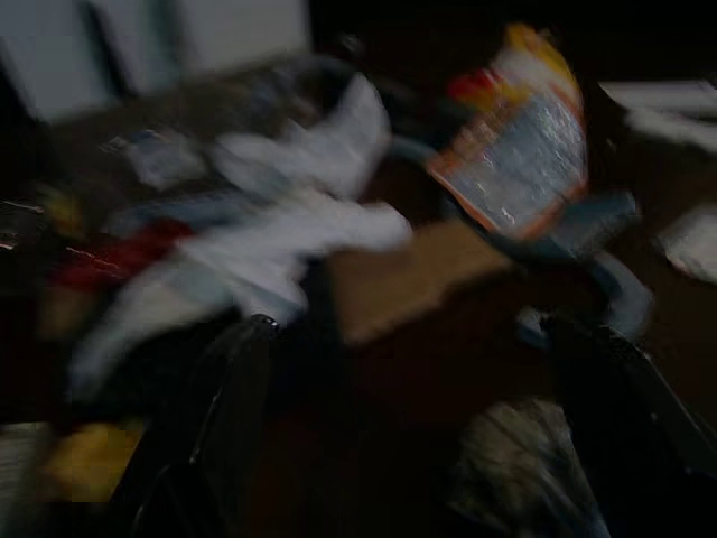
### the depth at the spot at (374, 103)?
0.300 m

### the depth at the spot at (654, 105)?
0.388 m

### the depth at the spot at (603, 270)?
0.213 m

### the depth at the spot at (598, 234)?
0.221 m

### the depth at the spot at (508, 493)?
0.131 m

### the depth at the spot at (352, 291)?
0.202 m

